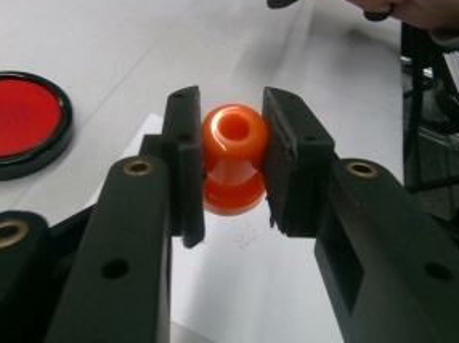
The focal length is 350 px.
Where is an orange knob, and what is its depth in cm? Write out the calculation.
Position in the image: (233, 125)
Endpoints: (235, 104), (235, 213)
Apparent span = 213 - 104 = 109 px
Physical span ≈ 3.3 cm
Distance = focal length * physical span / apparent span = 350 * 3.3 / 109 = 10.6 cm
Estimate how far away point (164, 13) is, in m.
0.294
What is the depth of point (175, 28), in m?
0.285
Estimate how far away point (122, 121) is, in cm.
21.4
